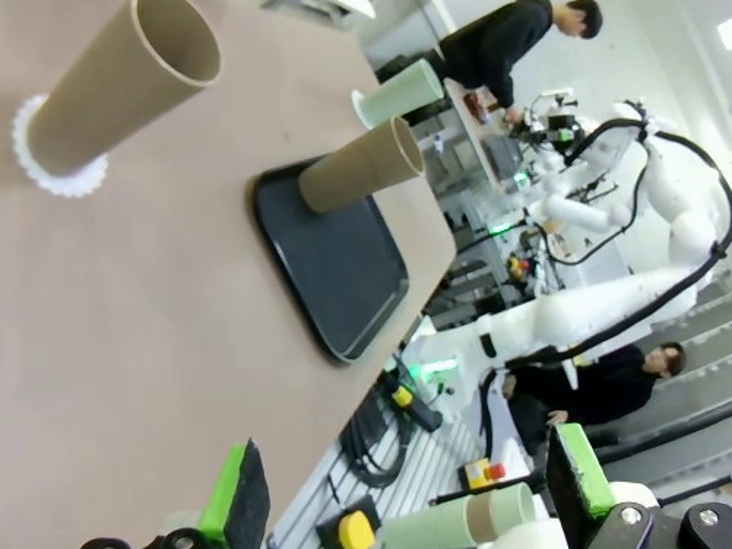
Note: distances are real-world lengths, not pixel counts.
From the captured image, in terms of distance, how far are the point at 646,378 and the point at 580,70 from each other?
3678 millimetres

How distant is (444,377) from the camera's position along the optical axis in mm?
1160

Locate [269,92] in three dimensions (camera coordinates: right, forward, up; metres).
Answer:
(-0.142, 0.744, 0.266)

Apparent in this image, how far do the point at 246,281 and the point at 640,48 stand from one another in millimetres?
5571

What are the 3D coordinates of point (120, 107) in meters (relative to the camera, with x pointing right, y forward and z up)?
(-0.165, 0.319, 0.111)

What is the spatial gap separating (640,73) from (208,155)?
5489 mm

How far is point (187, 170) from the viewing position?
0.53m

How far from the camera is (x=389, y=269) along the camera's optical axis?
88.4 cm

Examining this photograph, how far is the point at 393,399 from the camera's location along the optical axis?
1017mm

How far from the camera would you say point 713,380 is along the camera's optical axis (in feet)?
11.84

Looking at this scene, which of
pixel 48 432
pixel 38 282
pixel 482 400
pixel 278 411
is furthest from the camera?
pixel 482 400

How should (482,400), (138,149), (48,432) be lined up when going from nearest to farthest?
(48,432), (138,149), (482,400)

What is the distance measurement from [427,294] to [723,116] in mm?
4090

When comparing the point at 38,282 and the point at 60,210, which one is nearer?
the point at 38,282

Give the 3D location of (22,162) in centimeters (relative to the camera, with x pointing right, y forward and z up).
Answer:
(-26.7, 34.9, 8.5)

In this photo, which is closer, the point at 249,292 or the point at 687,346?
the point at 249,292

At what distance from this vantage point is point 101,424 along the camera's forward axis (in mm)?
344

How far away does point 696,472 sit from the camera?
2898 mm

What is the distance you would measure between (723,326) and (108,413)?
17.107ft

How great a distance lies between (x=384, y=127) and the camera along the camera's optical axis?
0.65 metres

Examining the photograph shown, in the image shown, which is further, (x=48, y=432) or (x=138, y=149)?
(x=138, y=149)

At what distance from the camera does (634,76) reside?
477.1cm

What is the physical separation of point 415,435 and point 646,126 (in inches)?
35.60
